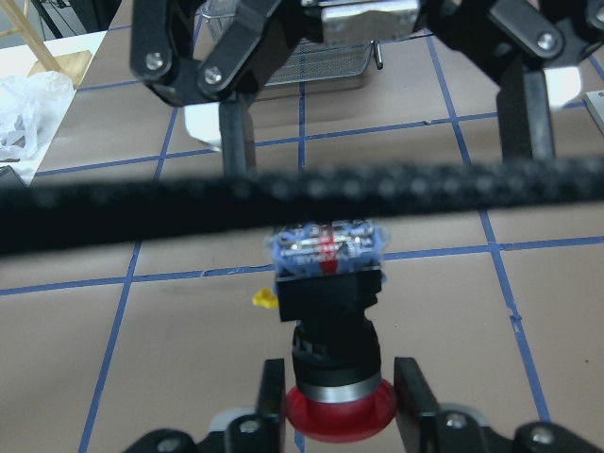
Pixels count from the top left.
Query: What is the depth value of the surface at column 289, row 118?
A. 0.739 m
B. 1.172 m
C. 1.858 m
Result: A.
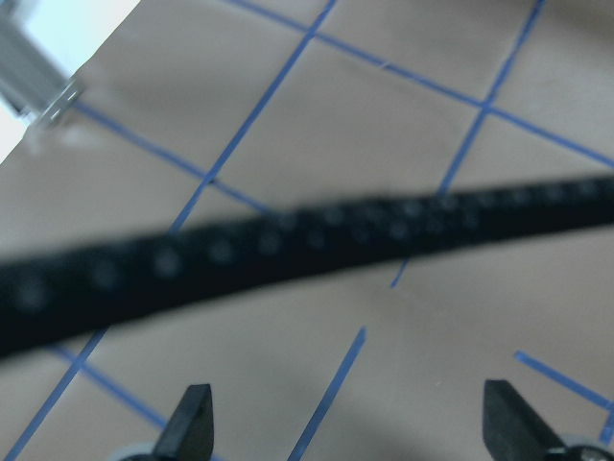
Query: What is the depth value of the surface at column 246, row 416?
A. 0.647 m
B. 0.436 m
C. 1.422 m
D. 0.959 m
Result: B.
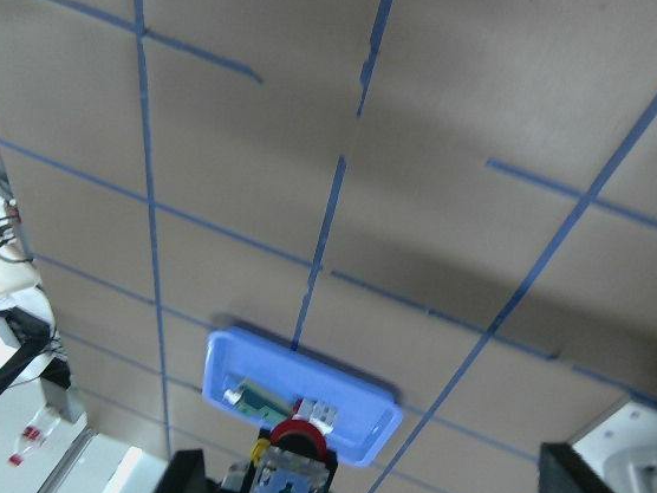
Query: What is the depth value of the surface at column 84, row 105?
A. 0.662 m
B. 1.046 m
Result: A.
